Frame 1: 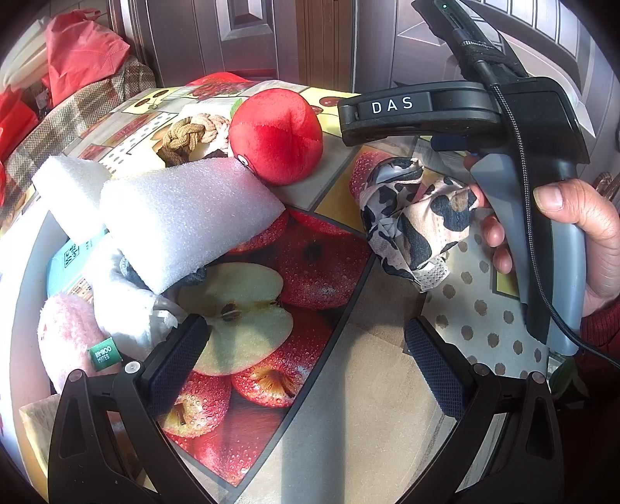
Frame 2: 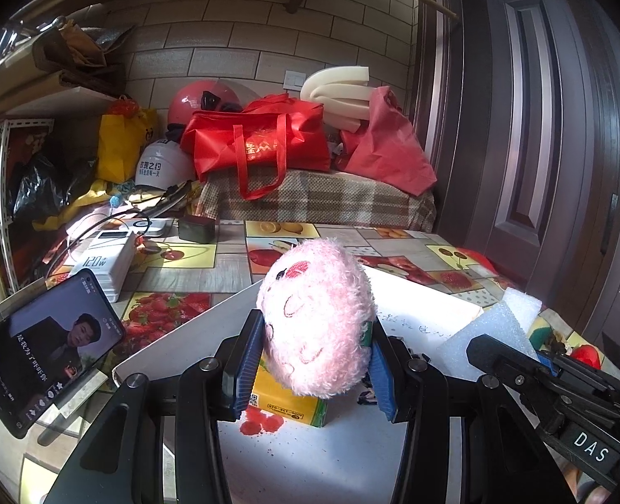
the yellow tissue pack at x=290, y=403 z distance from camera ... 5.7 in
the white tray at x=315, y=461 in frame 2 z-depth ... 4.9 in
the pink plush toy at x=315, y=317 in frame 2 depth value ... 3.5 in
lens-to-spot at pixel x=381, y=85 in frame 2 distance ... 36.8 in
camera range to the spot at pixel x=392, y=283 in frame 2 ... 12.8 in
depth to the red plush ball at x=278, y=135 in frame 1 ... 5.1 in
